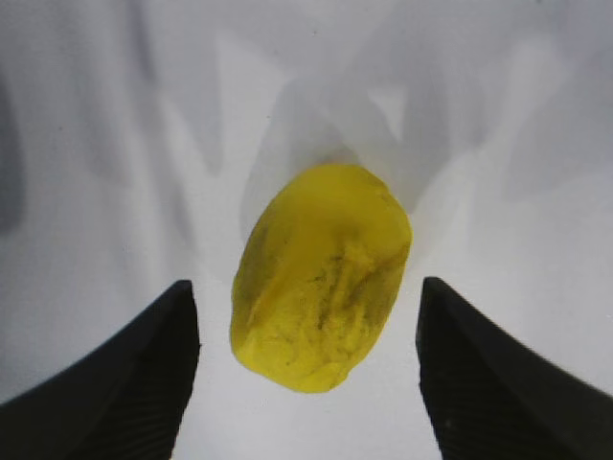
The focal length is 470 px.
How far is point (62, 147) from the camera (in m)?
0.19
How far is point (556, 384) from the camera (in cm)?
7.4
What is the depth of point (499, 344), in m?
0.09
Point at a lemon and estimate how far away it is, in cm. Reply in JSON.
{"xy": [320, 278], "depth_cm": 12.5}
